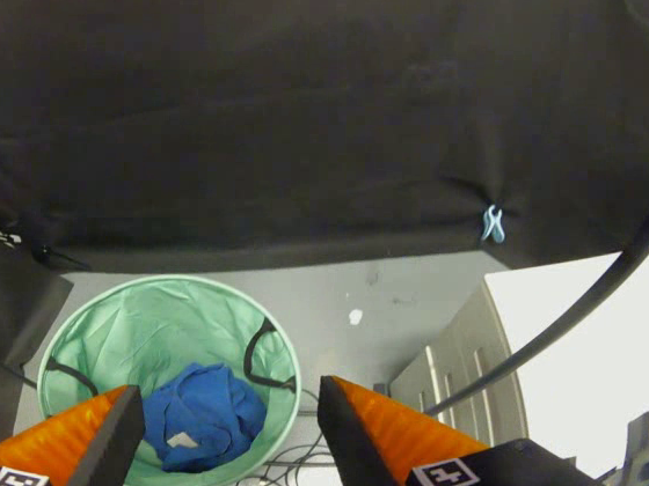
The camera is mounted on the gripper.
Range to the grey floor located at (356,291)? Round it.
48 inches
Looking at this photo, is the spot at pixel (391,478) or the spot at pixel (34,6) farther from where the picture was taken?
The spot at pixel (34,6)
For the log: distance between the grey floor located at (356,291) and the spot at pixel (391,478)? Round it.
45 inches
Please verify whether the lens is less than 30 inches from the spot at pixel (381,263). Write 1 for yes and 0 for no.
0
I need to know if the spot at pixel (26,442) is closer than 1 inch to the camera. Write 1 for yes and 0 for no.
0
